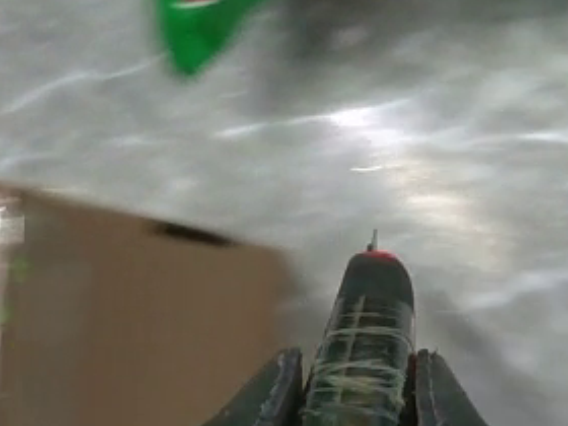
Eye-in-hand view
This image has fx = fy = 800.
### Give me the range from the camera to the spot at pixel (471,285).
0.308 m

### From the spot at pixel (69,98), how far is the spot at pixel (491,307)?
0.205 m

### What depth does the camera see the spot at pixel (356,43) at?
0.334 m

